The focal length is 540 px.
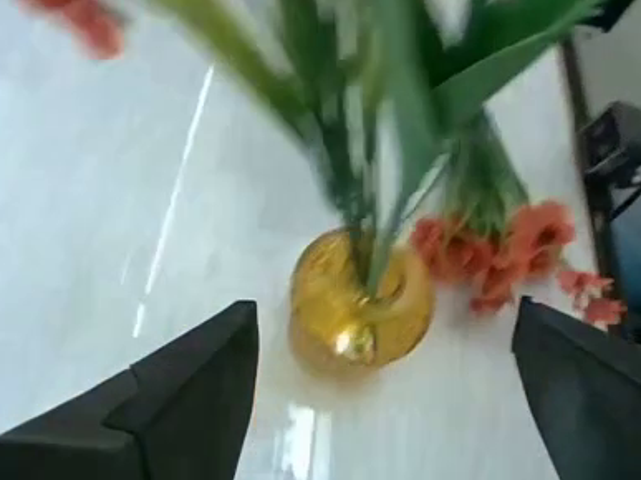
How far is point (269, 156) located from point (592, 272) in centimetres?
24.5

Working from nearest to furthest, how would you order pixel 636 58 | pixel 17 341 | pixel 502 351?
pixel 17 341
pixel 502 351
pixel 636 58

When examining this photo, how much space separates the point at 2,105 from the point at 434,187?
0.993 ft

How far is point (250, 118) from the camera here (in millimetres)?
393

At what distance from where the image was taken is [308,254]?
0.265m

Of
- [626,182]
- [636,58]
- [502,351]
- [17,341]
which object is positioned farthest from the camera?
[636,58]

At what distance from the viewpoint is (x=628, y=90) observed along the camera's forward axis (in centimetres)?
165.9

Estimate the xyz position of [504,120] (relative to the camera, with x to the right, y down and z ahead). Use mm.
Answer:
(151, -99, 432)

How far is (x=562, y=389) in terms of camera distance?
3.40 inches

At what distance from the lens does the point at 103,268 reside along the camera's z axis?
1.077 feet

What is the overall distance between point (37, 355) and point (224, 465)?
25.9 cm

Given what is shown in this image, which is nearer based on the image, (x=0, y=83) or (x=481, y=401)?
(x=481, y=401)

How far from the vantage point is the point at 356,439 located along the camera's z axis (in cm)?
30.7

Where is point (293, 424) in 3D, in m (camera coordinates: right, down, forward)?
(-0.015, 0.104, 0.306)

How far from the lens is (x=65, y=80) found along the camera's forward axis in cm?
38.1

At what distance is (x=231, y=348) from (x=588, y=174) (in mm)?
392

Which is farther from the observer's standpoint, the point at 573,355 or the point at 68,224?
the point at 68,224

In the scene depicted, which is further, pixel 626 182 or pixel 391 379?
pixel 626 182

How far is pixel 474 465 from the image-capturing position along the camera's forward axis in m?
0.312

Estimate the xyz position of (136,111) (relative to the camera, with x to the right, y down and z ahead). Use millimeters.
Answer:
(-129, -90, 379)

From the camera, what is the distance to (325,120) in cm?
17.0

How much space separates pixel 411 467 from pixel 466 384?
0.202 feet
